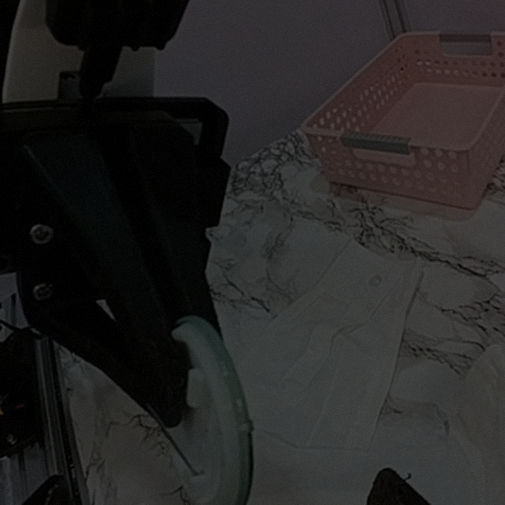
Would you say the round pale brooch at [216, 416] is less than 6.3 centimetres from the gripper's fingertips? yes
